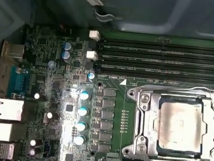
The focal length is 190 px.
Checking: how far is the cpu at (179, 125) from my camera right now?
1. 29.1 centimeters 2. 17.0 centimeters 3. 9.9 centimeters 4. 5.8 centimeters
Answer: 2
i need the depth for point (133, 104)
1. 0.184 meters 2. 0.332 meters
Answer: 1
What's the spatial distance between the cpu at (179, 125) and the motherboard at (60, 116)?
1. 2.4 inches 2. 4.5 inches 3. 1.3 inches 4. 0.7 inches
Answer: 2
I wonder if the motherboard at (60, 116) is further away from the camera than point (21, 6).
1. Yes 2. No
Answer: 1
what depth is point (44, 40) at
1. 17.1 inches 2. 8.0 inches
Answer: 2
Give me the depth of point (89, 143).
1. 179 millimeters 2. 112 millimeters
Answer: 1
